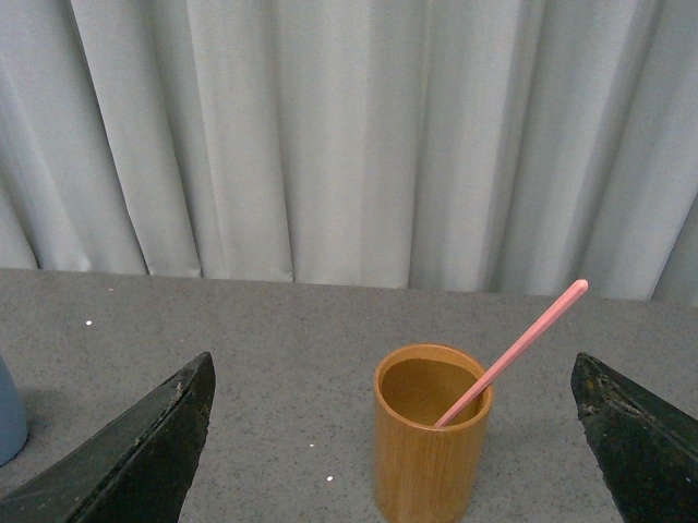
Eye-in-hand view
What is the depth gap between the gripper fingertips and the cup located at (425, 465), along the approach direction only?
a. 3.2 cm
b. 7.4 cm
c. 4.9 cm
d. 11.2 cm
d
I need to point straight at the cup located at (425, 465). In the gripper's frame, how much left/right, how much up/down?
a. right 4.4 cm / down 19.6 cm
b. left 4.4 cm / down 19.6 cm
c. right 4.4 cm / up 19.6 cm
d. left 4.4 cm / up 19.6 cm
a
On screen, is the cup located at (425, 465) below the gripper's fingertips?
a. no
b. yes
b
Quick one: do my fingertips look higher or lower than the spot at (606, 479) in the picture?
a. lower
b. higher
b
